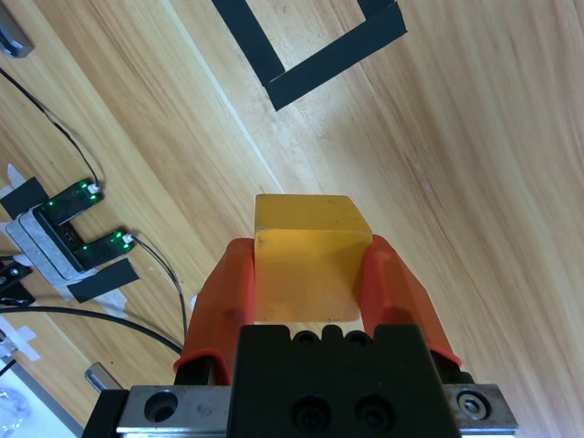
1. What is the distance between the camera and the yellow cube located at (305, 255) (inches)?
Around 5.0 inches
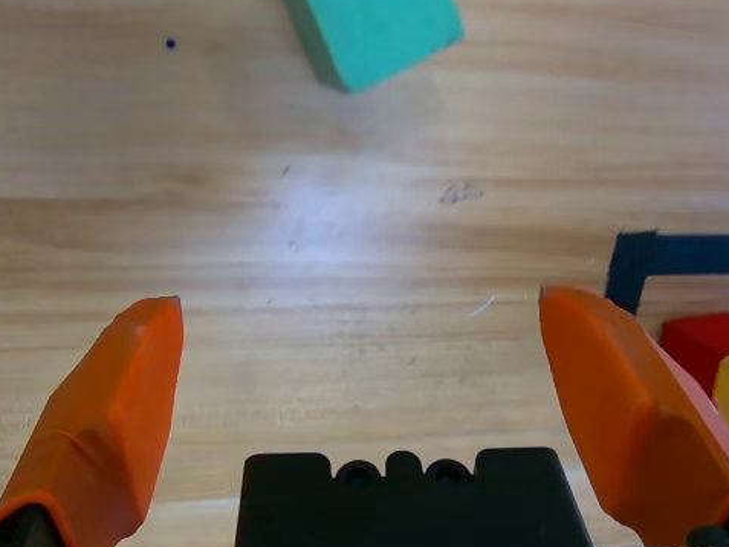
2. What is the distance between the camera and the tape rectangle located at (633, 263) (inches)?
Around 11.0 inches
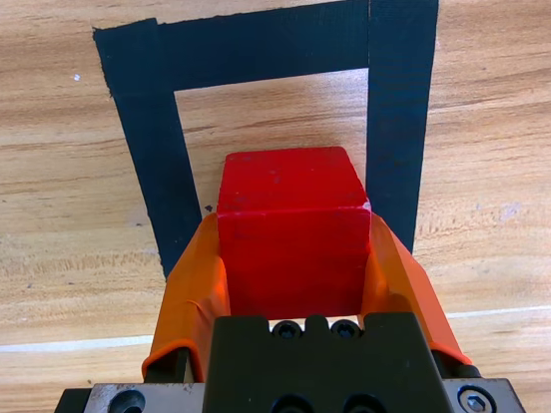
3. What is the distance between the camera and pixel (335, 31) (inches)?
Around 4.6 inches
